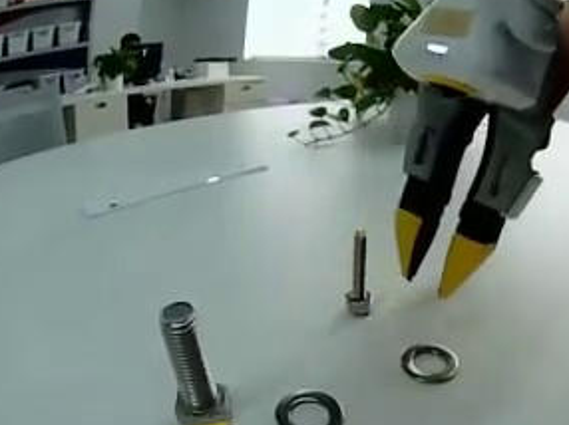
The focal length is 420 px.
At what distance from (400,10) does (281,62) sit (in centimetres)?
344.4

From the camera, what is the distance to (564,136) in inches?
45.85

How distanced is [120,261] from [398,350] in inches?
10.86

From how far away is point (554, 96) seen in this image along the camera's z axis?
0.190m

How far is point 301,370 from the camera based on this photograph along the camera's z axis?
0.246m

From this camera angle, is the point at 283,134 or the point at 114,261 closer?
the point at 114,261

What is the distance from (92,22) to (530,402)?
619.5cm

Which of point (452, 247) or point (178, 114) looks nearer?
point (452, 247)

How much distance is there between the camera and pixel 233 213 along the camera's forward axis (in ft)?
1.638

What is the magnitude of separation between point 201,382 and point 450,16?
0.689 ft

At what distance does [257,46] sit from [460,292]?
15.071ft

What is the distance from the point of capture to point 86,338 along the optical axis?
10.99 inches

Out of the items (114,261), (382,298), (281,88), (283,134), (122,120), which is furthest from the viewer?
(281,88)

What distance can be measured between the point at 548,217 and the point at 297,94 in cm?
369.8

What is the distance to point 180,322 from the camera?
186 mm

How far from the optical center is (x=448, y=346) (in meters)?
0.255

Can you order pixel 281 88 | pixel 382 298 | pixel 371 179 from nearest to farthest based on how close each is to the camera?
1. pixel 382 298
2. pixel 371 179
3. pixel 281 88

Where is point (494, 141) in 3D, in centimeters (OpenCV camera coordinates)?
(11.4, -4.2, 21.2)

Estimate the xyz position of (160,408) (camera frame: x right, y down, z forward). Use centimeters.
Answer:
(-7.9, 10.7, 21.9)

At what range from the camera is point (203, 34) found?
5.309 metres

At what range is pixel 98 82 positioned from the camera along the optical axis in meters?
3.228

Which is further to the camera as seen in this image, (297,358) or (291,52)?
(291,52)

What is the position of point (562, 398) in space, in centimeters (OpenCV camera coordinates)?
(16.1, 11.3, 19.4)
